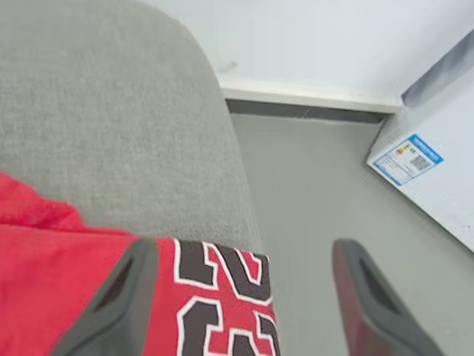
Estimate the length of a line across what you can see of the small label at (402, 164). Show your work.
Real size ≈ 9.5 cm
Edges: (386, 176), (428, 147)
Size in pixels = sqrt((428 - 386)^2 + (176 - 147)^2) = 51 px
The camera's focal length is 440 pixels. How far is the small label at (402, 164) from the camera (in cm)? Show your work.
Depth = focal length * real size / size in pixels = 440 * 9.5 / 51 = 82.0 cm
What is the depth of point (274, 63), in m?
0.654
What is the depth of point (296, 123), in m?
0.786
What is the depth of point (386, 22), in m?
0.615
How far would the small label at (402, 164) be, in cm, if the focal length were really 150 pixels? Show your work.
Depth = focal length * real size / size in pixels = 150 * 9.5 / 51 = 27.9 cm
